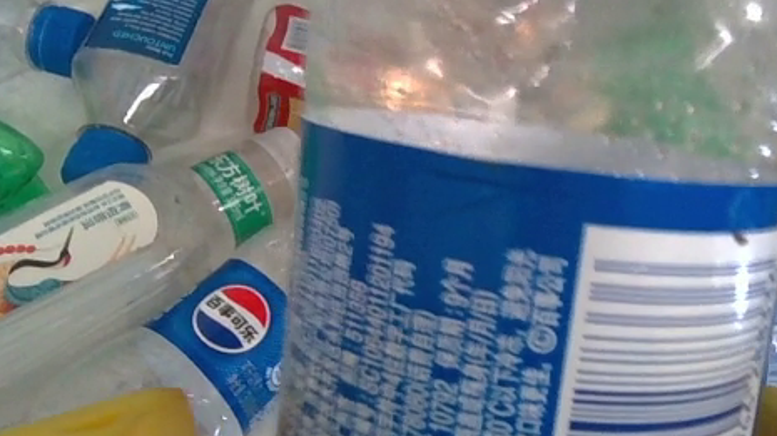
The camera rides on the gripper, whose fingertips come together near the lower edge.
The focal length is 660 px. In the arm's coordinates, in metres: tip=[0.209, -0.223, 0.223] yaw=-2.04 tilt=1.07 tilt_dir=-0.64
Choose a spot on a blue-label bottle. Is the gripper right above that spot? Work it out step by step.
Blue-label bottle: pixel (562, 326)
Spot straight below the gripper: (457, 424)
Offset right in the image ≈ -0.001 m
Offset up in the image ≈ 0.000 m
Image right, in the arm's axes = (cos(yaw), sin(yaw)) = (cos(-2.04), sin(-2.04)) = (-0.452, -0.892)
Image up, in the arm's axes = (-sin(yaw), cos(yaw)) = (0.892, -0.452)
Move = offset right * image right + offset up * image up = -0.001 * (-0.452, -0.892) + 0.000 * (0.892, -0.452) = (0.000, 0.001) m
New position = tip + move = (0.209, -0.223) + (0.000, 0.001) = (0.209, -0.222) m
Distance to move = sqrt(0.000^2 + 0.001^2) = 0.001 m
Lined up (within 0.02 m)? 0.001 < 0.02, so yes
